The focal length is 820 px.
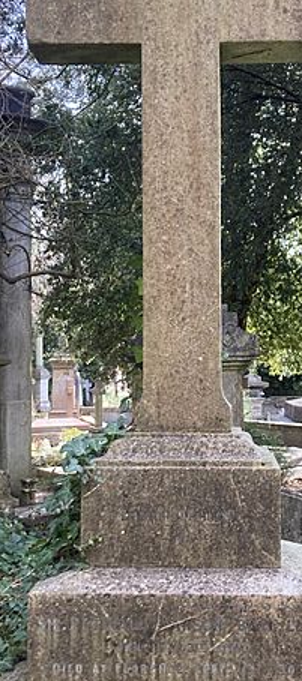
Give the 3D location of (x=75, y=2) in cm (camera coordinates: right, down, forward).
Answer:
(-28, -126, 305)

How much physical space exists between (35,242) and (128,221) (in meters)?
2.12

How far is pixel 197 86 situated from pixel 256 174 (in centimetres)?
650

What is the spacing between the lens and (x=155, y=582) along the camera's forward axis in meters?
2.62

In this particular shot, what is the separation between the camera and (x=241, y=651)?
2531 millimetres

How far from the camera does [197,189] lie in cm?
300

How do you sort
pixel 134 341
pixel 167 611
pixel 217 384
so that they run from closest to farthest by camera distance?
pixel 167 611
pixel 217 384
pixel 134 341

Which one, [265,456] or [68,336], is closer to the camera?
[265,456]

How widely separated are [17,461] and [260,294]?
3912 mm

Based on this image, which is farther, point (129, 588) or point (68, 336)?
point (68, 336)

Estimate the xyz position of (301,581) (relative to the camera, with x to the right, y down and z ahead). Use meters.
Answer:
(0.48, 0.77, 2.62)

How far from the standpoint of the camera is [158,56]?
9.93ft

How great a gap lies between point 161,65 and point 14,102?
7.13 m

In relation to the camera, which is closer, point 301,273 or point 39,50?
point 39,50

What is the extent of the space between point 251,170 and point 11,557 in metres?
5.92

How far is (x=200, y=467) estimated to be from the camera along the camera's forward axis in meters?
2.77

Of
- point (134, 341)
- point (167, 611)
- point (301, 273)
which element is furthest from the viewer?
point (301, 273)

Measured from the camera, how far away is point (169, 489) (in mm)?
2765

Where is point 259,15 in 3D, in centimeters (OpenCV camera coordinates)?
(40, -121, 303)

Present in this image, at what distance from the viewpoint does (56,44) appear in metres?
3.09

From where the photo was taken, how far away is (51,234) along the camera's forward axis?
10.1 meters

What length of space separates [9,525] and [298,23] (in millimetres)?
3571

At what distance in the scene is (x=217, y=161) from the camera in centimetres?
301
